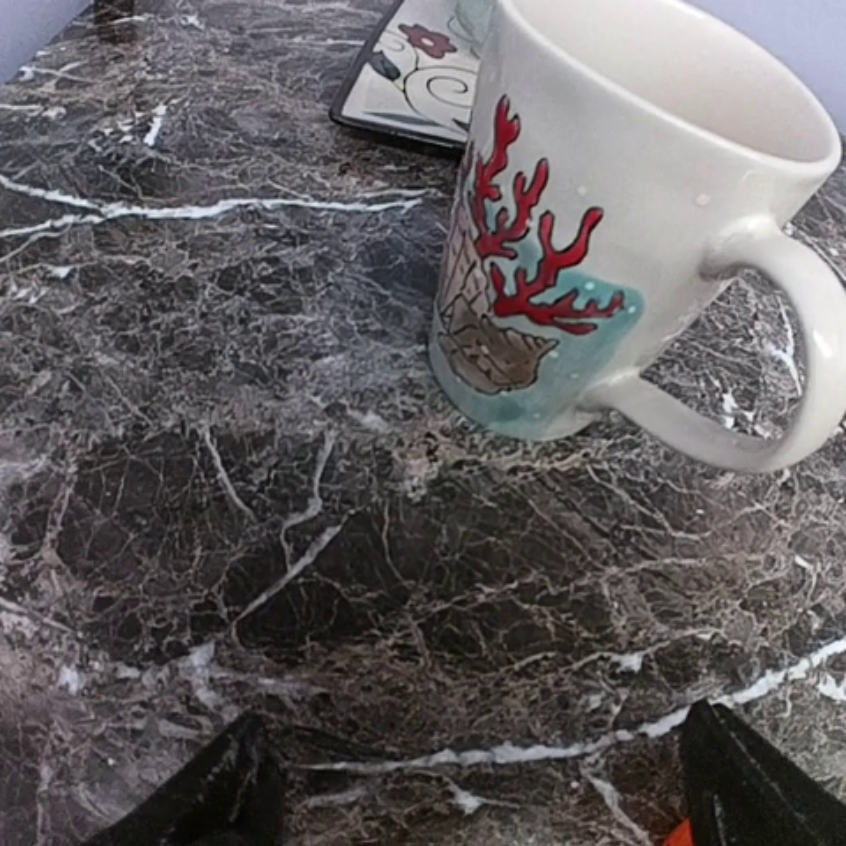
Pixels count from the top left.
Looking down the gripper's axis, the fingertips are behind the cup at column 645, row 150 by 5 centimetres.
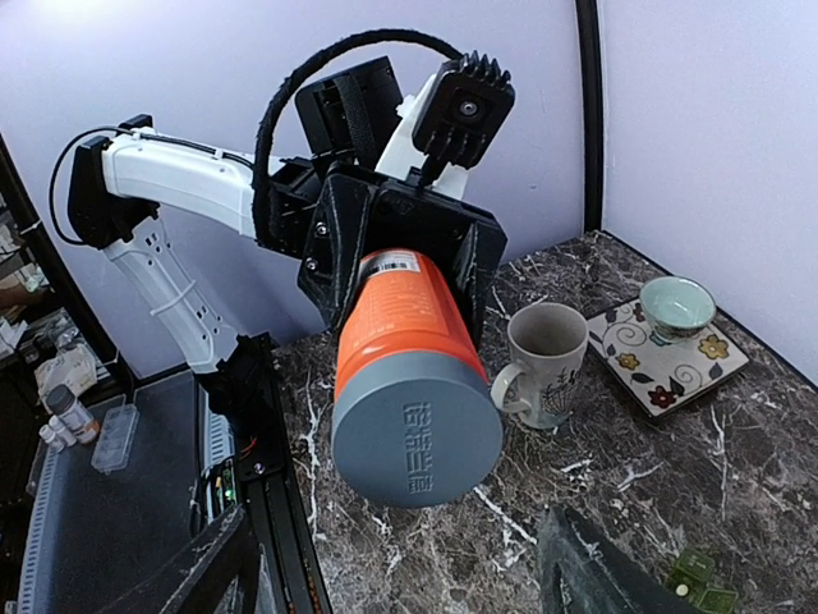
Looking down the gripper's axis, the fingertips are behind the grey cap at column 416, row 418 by 3 centimetres.
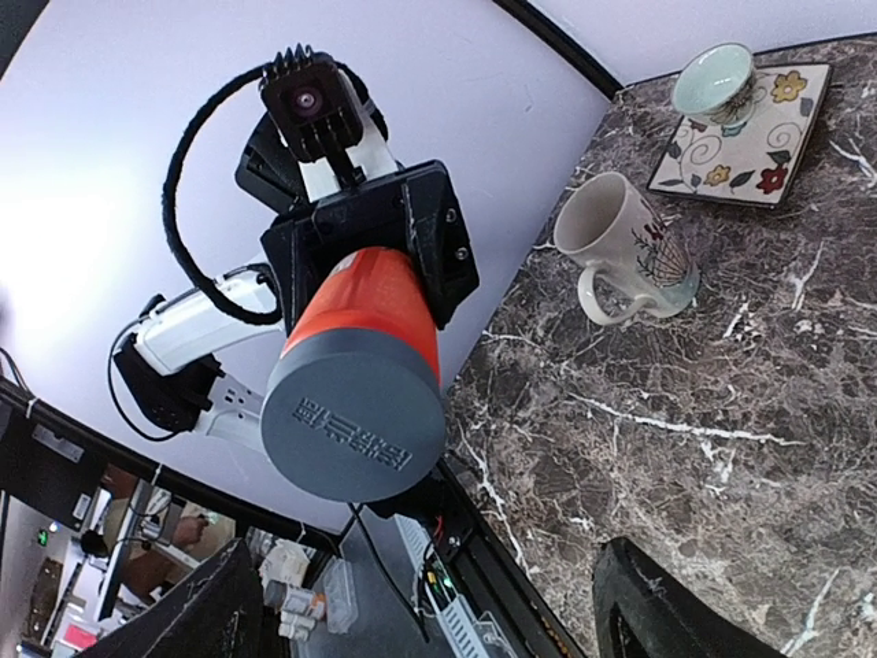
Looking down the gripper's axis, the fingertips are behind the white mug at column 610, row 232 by 30 centimetres.
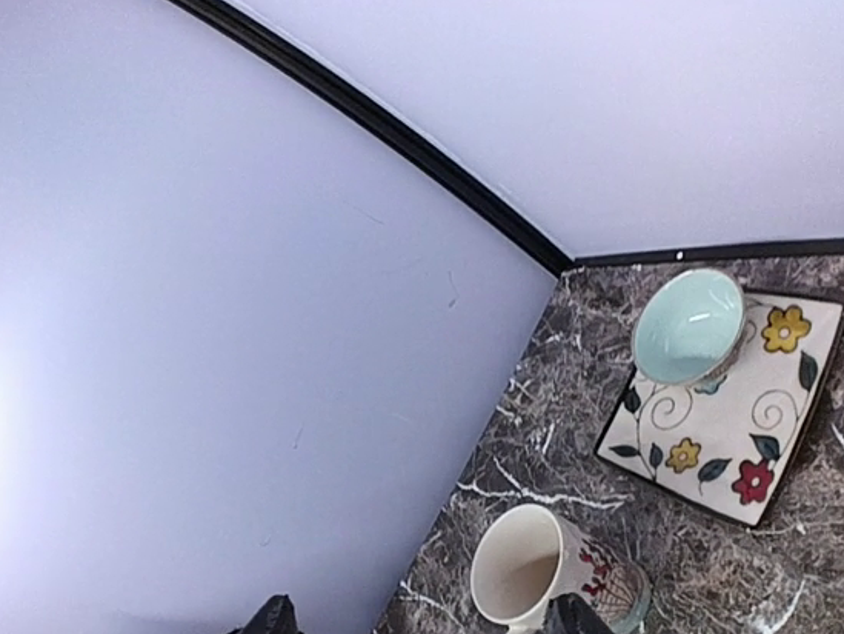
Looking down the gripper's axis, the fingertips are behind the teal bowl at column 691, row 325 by 36 centimetres.
